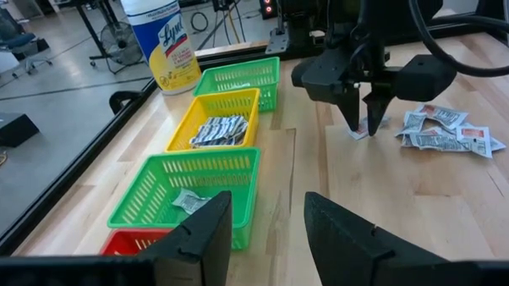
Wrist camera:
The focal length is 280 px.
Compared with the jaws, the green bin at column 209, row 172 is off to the left.
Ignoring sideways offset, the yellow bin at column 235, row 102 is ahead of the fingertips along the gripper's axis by 14.6 inches.
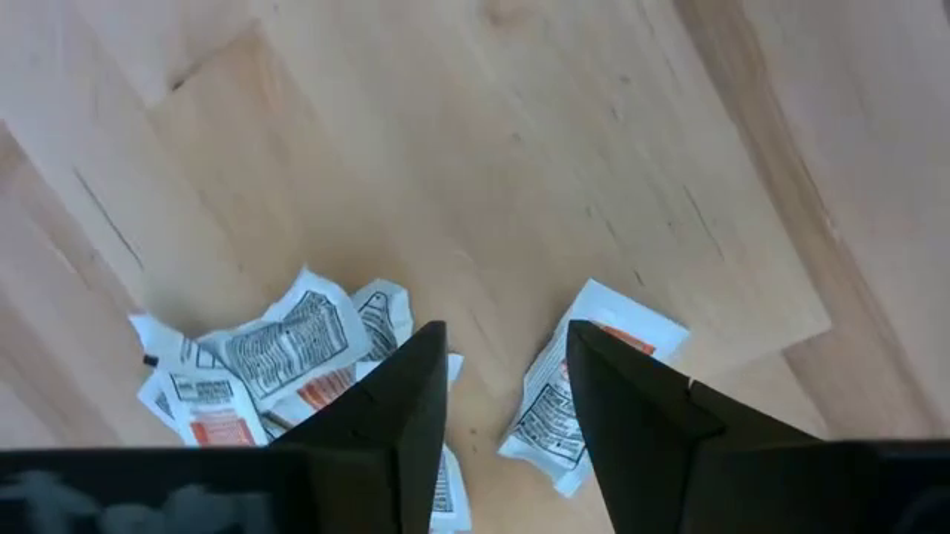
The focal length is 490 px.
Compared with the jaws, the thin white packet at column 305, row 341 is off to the left.
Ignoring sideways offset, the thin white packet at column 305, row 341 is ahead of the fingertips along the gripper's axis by 0.9 inches.
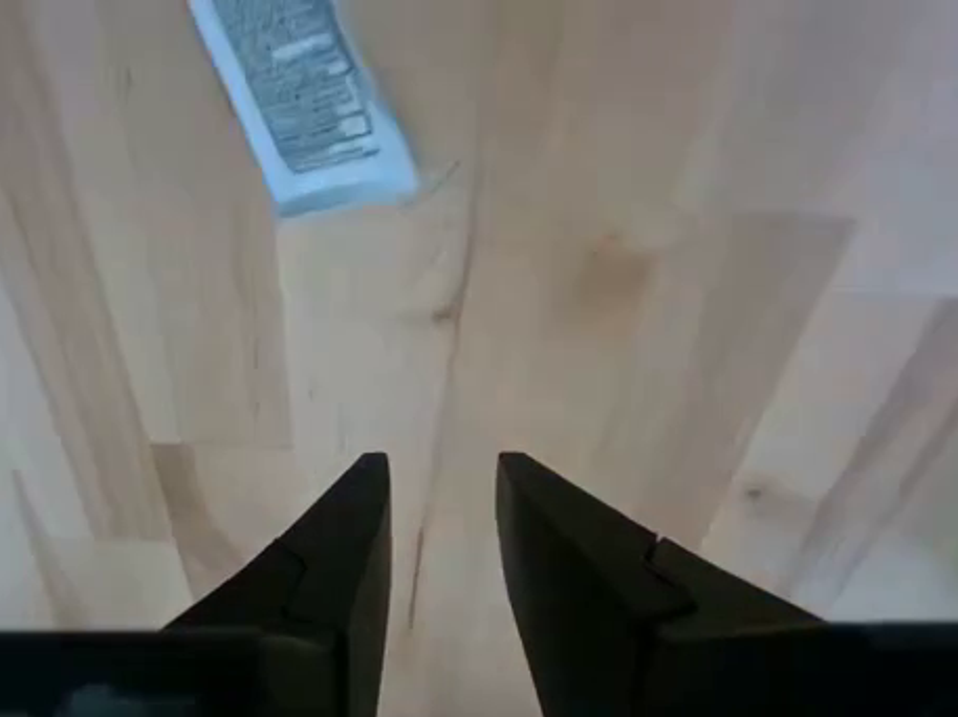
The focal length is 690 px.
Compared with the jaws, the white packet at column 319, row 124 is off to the left.
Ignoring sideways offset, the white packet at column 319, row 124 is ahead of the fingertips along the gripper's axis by 2.1 inches.
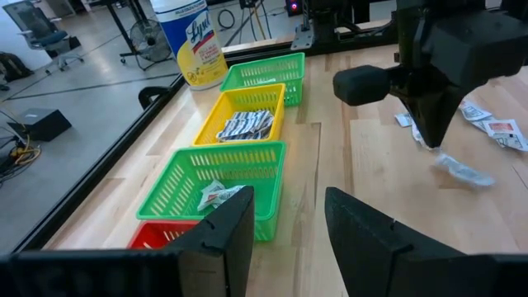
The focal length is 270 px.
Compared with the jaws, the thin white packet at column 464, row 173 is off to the right.
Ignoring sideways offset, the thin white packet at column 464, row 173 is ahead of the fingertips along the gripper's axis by 6.9 inches.
